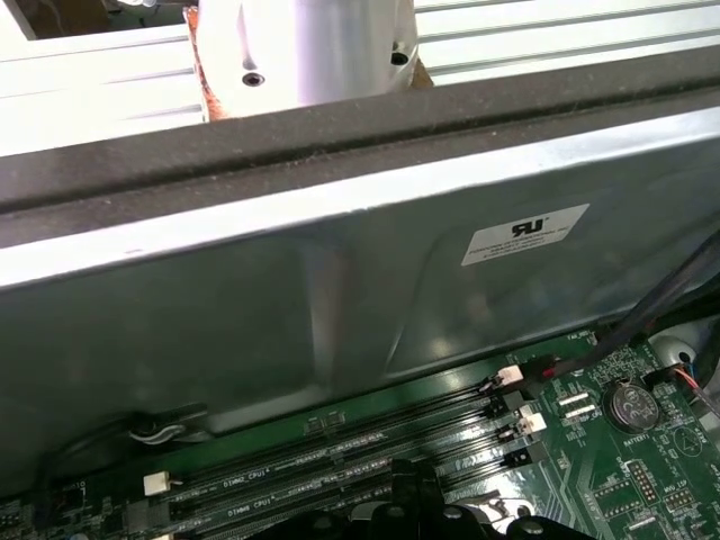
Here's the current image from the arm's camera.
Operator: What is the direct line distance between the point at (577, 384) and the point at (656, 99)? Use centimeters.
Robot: 16.2 cm
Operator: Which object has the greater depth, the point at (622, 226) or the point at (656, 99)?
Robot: The point at (622, 226)
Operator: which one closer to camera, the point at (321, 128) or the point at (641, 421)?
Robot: The point at (321, 128)
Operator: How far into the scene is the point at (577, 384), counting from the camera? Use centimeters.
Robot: 20.4 cm
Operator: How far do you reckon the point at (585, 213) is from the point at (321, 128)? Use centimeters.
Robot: 7.6 cm
